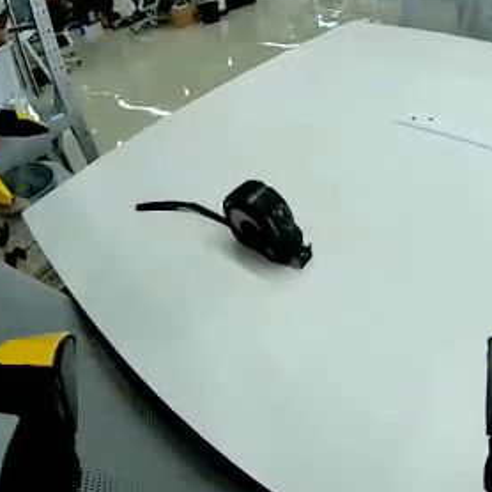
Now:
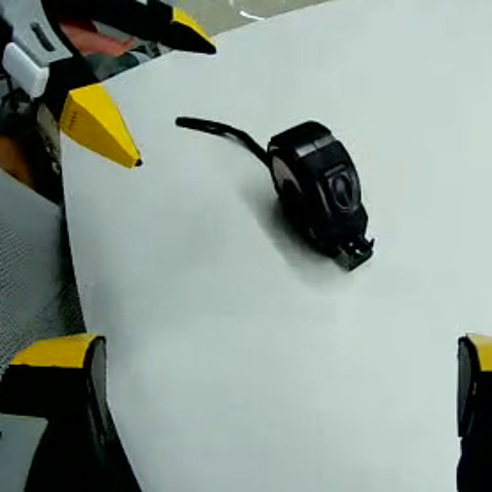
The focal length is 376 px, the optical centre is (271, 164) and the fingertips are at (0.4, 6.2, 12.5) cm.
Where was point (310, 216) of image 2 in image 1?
[266, 241]
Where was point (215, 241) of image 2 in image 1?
[202, 277]
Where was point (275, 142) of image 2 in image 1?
[229, 199]
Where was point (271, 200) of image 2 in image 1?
[231, 241]
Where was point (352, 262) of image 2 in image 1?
[300, 263]
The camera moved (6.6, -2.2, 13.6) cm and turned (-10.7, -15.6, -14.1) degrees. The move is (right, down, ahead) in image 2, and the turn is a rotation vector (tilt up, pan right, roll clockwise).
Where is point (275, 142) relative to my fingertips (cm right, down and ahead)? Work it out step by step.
Same point in image 1: (229, 199)
Lens distortion: small
Without the rotation = (229, 199) rotated by (10.7, 15.6, 14.1) degrees = (333, 130)
Shift in x = 333 − 275 = 58 px
Pixels from centre = 333 − 271 = 62 px
Depth = (focal length × move right − pixels from centre × move ahead) ÷ shift = (376 × 6.6 − 62 × 13.6) ÷ 58 = (2481.6 − 843.2) ÷ 58 = 1638.4 ÷ 58 = 28.2 cm
Right of the camera = (x − centre x) × depth ÷ focal length = (275 − 271) × 28.2 ÷ 376 = 0.3 cm
Down from the camera = (y − centre y) × depth ÷ focal length = (142 − 164) × 28.2 ÷ 376 = -1.6 cm
Offset = (right, down, depth) − fingertips = (0.3, -1.6, 28.2) − (0.4, 6.2, 12.5) = (-0.1, -7.8, 15.7) cm
If I closed now, would that point be between the fingertips? no
